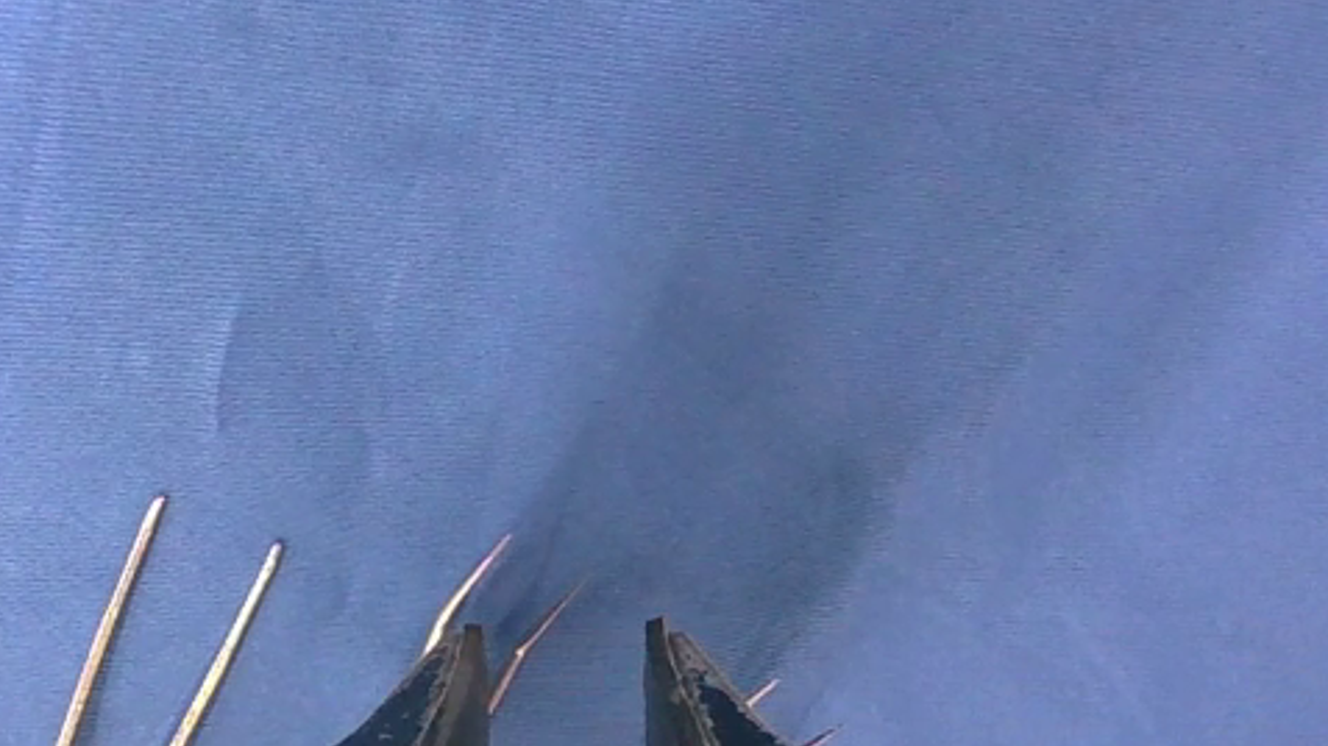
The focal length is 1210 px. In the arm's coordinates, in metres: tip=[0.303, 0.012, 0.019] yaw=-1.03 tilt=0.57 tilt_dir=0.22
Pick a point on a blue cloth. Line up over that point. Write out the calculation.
Blue cloth: at (1037, 265)
Going straight down, the gripper lands at: (550, 628)
Gap right in the picture ≈ 0.062 m
Gap up in the picture ≈ 0.045 m
Picture right, in the arm's axes = (cos(yaw), sin(yaw)) = (cos(-1.03), sin(-1.03)) = (0.515, -0.857)
Picture up, in the arm's axes = (-sin(yaw), cos(yaw)) = (0.857, 0.515)
Move = gap right · picture right + gap up · picture up = 0.062 · (0.515, -0.857) + 0.045 · (0.857, 0.515) = (0.070, -0.030) m
Target = tip + move = (0.303, 0.012) + (0.070, -0.030) = (0.373, -0.018) m
Distance to move = √(0.070² + (-0.030)²) = 0.076 m
Lined up to begin with (within 0.02 m)? 0.076 ≥ 0.02, so no
